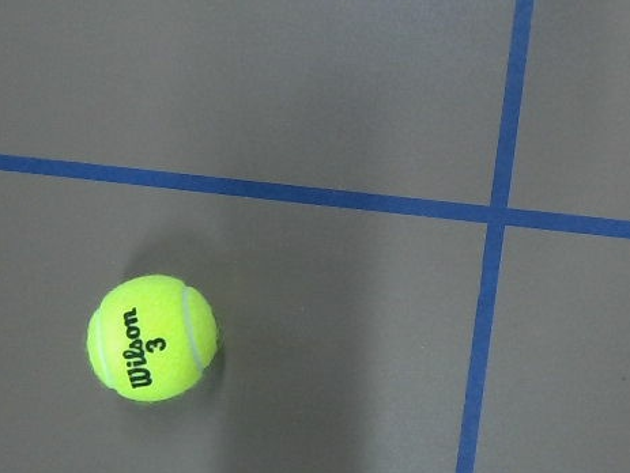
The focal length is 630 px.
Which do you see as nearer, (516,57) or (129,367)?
(129,367)

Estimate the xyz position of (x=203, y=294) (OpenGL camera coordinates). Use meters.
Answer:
(-0.067, -0.035, -0.384)

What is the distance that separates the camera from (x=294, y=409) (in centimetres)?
38.0

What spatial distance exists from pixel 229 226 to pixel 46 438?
0.172 metres

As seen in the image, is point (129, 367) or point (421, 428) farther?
point (421, 428)

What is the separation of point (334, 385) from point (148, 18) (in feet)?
0.815

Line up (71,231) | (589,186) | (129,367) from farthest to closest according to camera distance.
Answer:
(71,231), (589,186), (129,367)

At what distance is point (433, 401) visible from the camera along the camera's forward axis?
0.373 meters

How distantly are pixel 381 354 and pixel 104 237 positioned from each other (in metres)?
0.183

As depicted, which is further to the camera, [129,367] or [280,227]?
[280,227]

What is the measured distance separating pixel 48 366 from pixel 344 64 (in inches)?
10.13

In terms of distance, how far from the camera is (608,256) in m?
0.363

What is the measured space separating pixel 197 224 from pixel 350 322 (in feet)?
0.359

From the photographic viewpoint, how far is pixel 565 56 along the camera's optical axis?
0.364m

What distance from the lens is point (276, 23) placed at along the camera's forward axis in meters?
0.378

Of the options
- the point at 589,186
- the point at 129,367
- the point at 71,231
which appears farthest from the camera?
the point at 71,231

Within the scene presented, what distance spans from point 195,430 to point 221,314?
7.2cm

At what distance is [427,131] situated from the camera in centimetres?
37.2

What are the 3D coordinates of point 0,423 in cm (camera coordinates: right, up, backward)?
(-19.3, -11.5, -39.5)

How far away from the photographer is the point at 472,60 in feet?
1.210

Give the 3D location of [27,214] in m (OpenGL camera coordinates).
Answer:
(-0.175, 0.014, -0.392)

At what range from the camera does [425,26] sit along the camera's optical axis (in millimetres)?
371

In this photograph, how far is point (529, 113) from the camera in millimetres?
367
